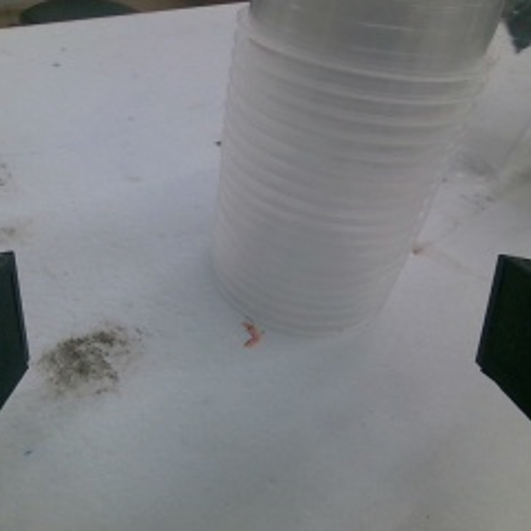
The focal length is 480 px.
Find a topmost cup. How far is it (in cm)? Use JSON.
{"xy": [414, 38], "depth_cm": 11.1}
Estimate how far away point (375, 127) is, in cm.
12.2
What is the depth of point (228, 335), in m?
0.17
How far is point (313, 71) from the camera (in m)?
0.12
